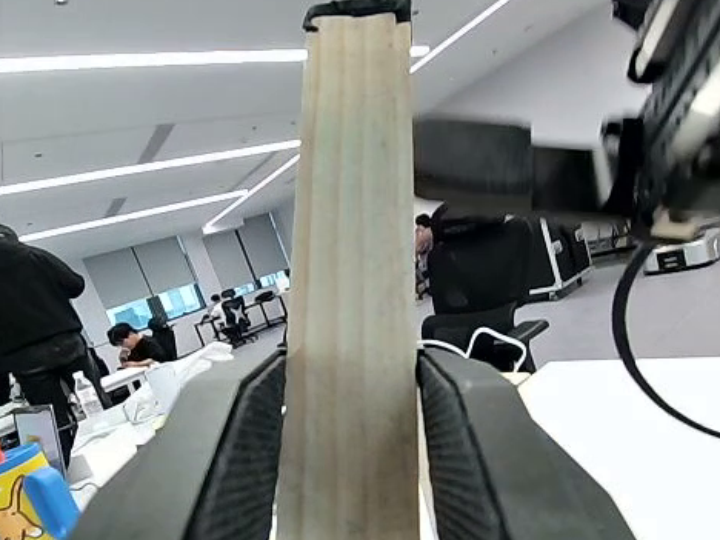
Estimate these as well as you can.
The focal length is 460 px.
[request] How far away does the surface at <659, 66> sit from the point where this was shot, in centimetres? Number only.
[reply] 13.0
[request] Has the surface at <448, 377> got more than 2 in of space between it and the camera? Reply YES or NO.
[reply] YES
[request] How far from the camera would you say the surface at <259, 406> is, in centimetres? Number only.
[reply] 7.6
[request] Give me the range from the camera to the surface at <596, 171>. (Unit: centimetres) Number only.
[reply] 14.9
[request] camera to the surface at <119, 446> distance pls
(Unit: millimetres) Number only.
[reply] 1112
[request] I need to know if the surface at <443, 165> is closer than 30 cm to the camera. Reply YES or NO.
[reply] YES
